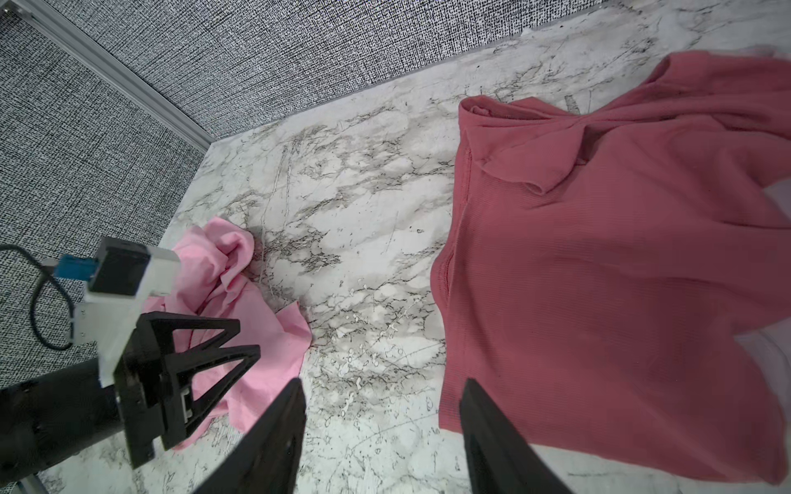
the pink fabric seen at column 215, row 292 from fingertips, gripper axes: left: 0.260 m / down: 0.179 m / forward: 0.291 m
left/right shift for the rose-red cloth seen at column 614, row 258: right: 0.138 m
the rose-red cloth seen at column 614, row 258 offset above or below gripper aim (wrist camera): up: 0.004 m
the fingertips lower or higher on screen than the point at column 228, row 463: higher
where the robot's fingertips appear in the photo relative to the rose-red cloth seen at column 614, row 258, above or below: below
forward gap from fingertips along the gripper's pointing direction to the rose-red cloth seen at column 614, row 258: 0.078 m
